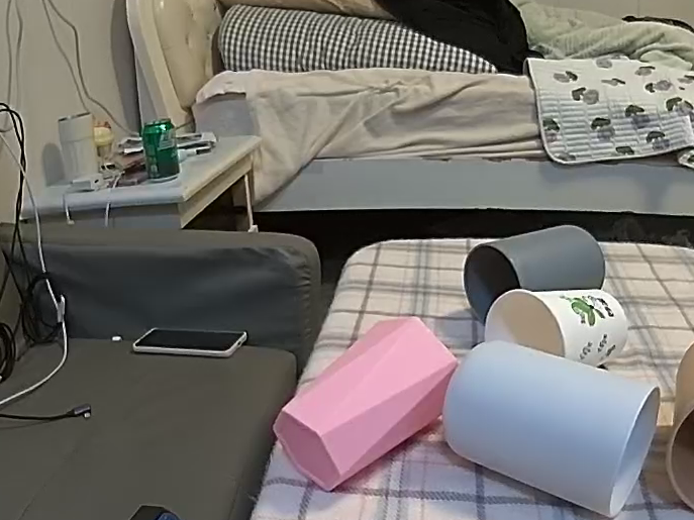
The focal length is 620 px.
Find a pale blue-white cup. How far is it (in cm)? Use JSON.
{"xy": [550, 425], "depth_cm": 29.5}
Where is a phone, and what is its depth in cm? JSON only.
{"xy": [188, 341], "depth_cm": 86.0}
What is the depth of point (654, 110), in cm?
143.5
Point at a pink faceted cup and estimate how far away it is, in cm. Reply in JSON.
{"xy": [368, 400], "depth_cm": 32.3}
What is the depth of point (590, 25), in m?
2.013
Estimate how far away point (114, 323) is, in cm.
87.8
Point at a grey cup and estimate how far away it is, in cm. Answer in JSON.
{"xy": [534, 269], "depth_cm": 45.5}
